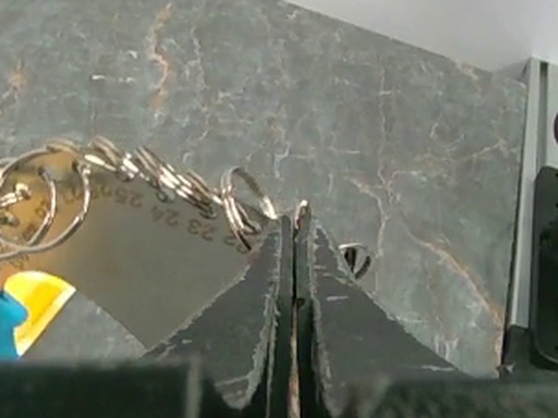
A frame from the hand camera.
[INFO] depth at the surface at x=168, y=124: 511 mm
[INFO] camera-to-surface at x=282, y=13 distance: 679 mm
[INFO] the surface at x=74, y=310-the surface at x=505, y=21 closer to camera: The surface at x=74, y=310
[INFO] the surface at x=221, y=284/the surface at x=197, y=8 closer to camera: The surface at x=221, y=284
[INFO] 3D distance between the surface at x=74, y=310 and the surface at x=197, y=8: 364 mm
